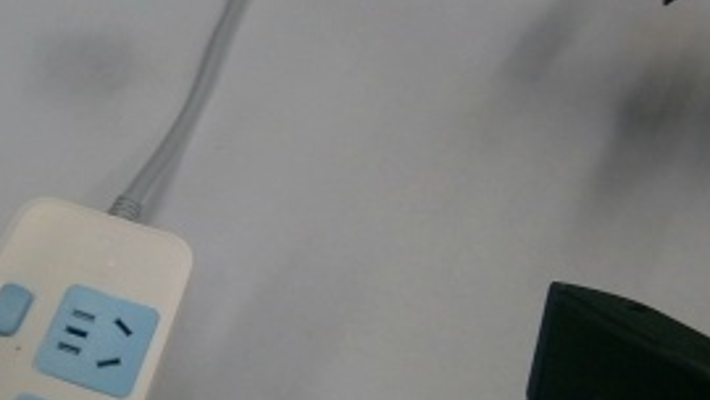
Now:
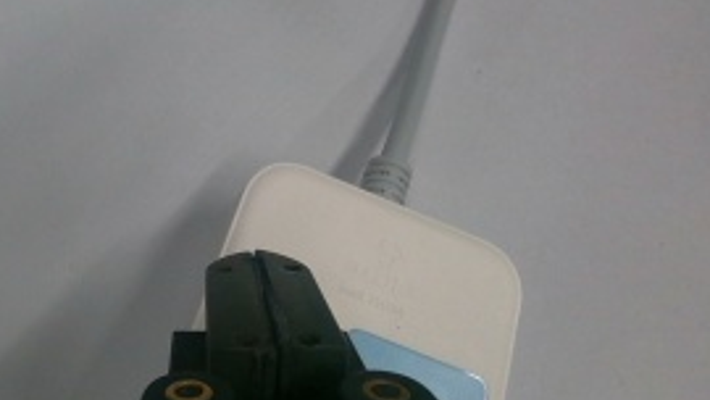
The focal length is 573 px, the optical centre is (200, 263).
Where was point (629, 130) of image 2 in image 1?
[324, 176]
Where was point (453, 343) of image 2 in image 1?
[140, 291]
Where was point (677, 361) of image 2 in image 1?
[349, 318]
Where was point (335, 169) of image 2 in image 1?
[110, 211]
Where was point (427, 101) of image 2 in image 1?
[178, 167]
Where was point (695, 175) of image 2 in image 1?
[371, 201]
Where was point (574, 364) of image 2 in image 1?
[272, 322]
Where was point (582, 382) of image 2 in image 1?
[276, 334]
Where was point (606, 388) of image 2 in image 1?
[294, 337]
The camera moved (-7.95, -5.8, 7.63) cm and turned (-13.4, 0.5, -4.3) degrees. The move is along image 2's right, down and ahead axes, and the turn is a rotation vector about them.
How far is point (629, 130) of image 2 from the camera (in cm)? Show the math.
Same point in image 1: (324, 176)
Lens distortion: small
Corrected for the turn = (324, 176) rotated by (13.4, -0.5, 4.3) degrees = (338, 42)
Parallax in x = 338 − 629 = -291 px
Pixels from centre = 338 − 200 = 138 px
Depth = (focal length × move right − pixels from centre × move ahead) ÷ parallax = (573 × (-7.95) − 138 × 7.63) ÷ (-291) = (-4555.35 − 1052.94) ÷ (-291) = -5608.29 ÷ (-291) = 19.3 cm
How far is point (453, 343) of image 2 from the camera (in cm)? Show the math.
Same point in image 1: (140, 291)
Lens distortion: small
Corrected for the turn = (140, 291) rotated by (13.4, -0.5, 4.3) degrees = (137, 151)
Parallax in x = 137 − 453 = -316 px
Pixels from centre = 137 − 200 = -63 px
Depth = (focal length × move right − pixels from centre × move ahead) ÷ parallax = (573 × (-7.95) − (-63) × 7.63) ÷ (-316) = (-4555.35 − (-480.69)) ÷ (-316) = -4074.66 ÷ (-316) = 12.9 cm
